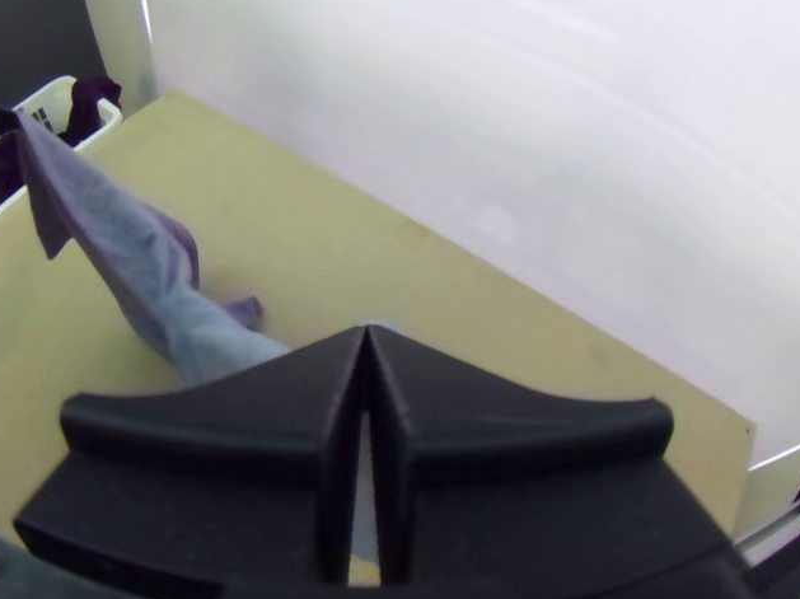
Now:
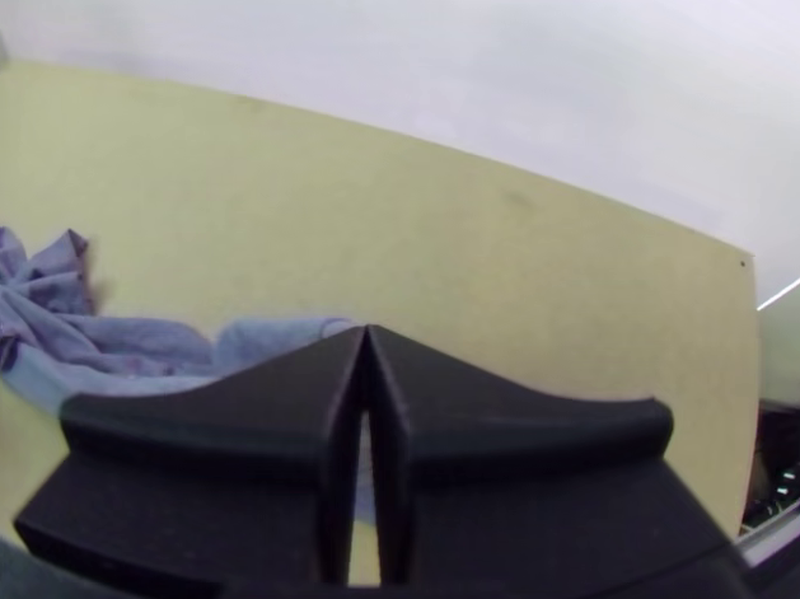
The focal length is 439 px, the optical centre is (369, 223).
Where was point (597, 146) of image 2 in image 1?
[662, 319]
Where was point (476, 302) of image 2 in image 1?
hidden
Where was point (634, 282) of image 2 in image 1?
hidden
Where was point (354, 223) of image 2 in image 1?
[484, 352]
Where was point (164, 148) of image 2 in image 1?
[338, 246]
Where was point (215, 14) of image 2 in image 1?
[389, 130]
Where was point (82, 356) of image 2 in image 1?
hidden
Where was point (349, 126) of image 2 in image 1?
[490, 271]
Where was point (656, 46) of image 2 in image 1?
[728, 258]
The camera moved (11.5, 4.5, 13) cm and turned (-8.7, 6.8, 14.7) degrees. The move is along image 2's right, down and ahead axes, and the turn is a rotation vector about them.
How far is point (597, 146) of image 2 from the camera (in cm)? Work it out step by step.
In image 1: (662, 319)
Lens distortion: too large to triangulate
Depth by eye ≈ 50.0 cm
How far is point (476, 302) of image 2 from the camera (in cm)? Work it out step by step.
In image 1: hidden, so can't triangulate
Depth by eye ≈ 35.1 cm
